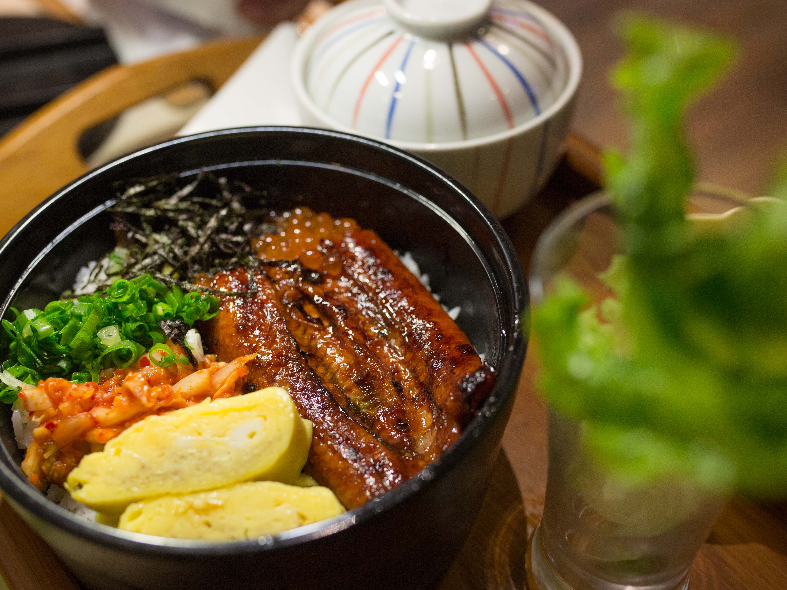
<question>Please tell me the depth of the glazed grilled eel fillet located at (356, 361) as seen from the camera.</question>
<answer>The camera is separated from the glazed grilled eel fillet located at (356, 361) by 294 mm.</answer>
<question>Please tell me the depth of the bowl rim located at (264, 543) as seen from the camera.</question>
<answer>The camera is separated from the bowl rim located at (264, 543) by 217 mm.</answer>
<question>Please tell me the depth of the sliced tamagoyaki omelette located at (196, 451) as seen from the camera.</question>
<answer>The camera is separated from the sliced tamagoyaki omelette located at (196, 451) by 246 mm.</answer>
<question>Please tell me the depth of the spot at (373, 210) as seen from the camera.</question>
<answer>The camera is separated from the spot at (373, 210) by 333 mm.</answer>
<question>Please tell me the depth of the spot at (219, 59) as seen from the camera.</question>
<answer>The camera is separated from the spot at (219, 59) by 430 mm.</answer>
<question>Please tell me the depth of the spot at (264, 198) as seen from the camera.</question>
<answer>The camera is separated from the spot at (264, 198) by 341 mm.</answer>
